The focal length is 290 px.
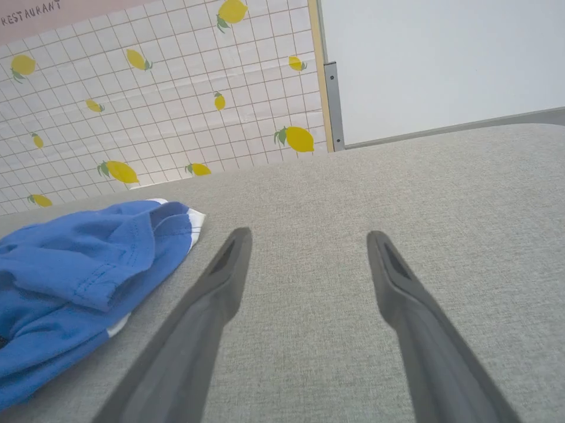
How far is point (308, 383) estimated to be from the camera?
157 mm

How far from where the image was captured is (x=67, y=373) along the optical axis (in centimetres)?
19.1

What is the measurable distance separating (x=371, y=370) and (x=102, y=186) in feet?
3.56

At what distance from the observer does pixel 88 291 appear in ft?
0.60

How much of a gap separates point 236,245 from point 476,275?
0.17m

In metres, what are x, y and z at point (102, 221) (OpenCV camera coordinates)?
(-0.138, 0.008, 0.231)

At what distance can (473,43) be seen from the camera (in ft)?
2.90

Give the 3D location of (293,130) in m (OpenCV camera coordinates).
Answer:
(0.037, -0.244, 0.874)

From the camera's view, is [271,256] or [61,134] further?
[61,134]

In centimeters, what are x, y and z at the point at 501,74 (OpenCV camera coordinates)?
(74.8, -46.9, 93.2)

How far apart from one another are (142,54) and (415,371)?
927mm

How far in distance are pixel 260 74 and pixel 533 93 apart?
0.97 metres

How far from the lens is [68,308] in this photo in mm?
187

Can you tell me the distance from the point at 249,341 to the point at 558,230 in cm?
24.3

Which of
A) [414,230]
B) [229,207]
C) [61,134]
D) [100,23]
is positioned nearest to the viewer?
[414,230]

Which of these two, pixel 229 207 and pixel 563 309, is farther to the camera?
pixel 229 207

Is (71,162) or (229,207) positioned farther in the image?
(71,162)

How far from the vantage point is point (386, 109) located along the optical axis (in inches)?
39.76

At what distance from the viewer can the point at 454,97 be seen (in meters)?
0.98

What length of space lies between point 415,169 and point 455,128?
0.91 meters

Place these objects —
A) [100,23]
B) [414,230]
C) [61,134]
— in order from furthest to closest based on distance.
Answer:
[61,134]
[100,23]
[414,230]

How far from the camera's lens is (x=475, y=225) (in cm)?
22.6

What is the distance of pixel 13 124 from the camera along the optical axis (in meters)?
0.89
